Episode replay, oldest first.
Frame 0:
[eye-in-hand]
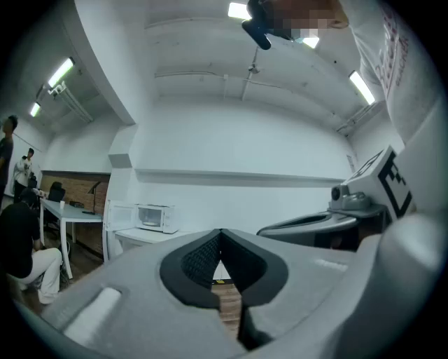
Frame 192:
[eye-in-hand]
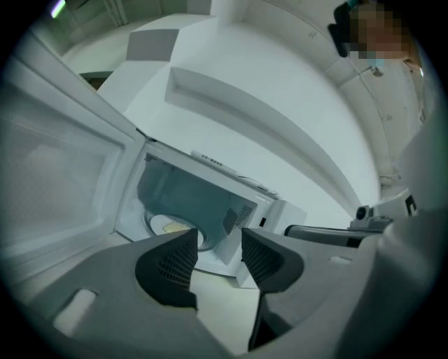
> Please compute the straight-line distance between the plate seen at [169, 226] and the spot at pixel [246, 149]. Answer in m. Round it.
0.5m.
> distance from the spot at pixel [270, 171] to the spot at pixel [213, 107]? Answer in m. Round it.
0.5m.
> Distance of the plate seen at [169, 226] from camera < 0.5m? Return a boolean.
True
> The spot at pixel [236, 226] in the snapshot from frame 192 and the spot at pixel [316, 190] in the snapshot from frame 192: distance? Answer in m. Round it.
0.9m.
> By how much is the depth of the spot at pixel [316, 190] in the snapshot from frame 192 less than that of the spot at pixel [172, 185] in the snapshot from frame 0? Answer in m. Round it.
0.6m.
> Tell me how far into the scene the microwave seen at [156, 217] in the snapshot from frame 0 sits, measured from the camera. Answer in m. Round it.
1.1m.
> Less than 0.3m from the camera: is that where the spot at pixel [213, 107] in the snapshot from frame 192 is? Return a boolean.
False
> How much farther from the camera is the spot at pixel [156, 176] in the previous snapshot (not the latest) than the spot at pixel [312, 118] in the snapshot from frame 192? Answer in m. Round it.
0.8m.
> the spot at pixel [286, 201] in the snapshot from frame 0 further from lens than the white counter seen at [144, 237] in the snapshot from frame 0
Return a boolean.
True
